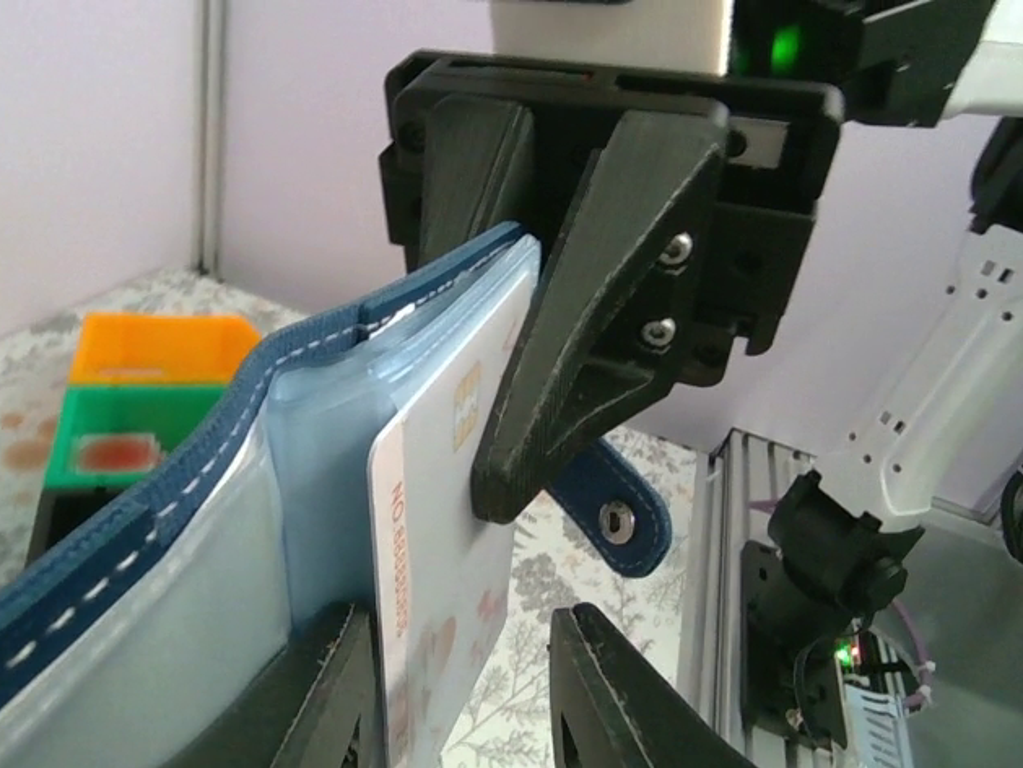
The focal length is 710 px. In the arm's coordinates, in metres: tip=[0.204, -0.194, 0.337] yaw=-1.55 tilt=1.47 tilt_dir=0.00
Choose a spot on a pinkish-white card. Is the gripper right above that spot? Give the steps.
Pinkish-white card: pixel (449, 521)
Spot straight below the gripper: (432, 759)
Gap right in the picture ~ -0.003 m
Gap up in the picture ~ 0.019 m
Picture right, in the arm's axes = (cos(yaw), sin(yaw)) = (cos(-1.55), sin(-1.55)) = (0.021, -1.000)
Picture up, in the arm's axes = (-sin(yaw), cos(yaw)) = (1.000, 0.021)
Move = gap right * picture right + gap up * picture up = -0.003 * (0.021, -1.000) + 0.019 * (1.000, 0.021) = (0.019, 0.003) m
New position = tip + move = (0.204, -0.194) + (0.019, 0.003) = (0.223, -0.191) m
Length of the move = sqrt(0.019**2 + 0.003**2) = 0.019 m
Lined up (within 0.02 m)? 0.019 < 0.02, so yes
